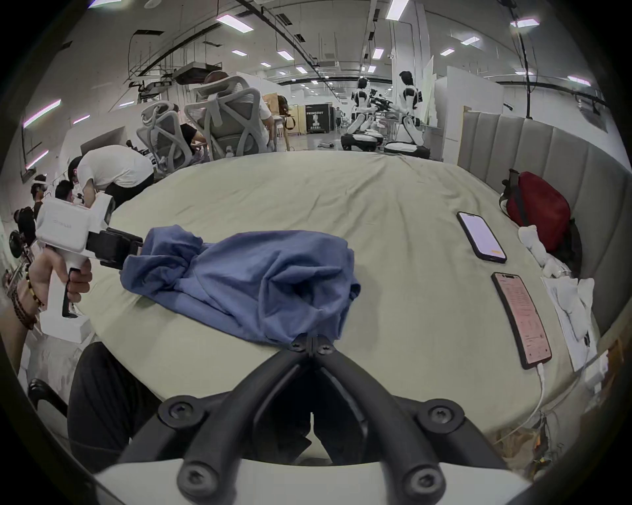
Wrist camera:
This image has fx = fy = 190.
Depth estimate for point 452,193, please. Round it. Approx. 46 cm
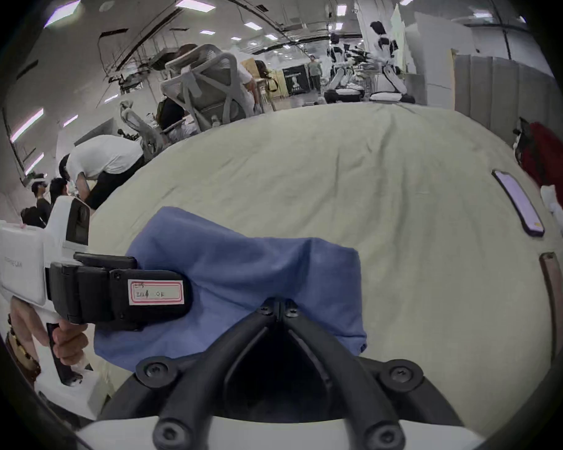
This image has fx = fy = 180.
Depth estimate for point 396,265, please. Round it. Approx. 14 cm
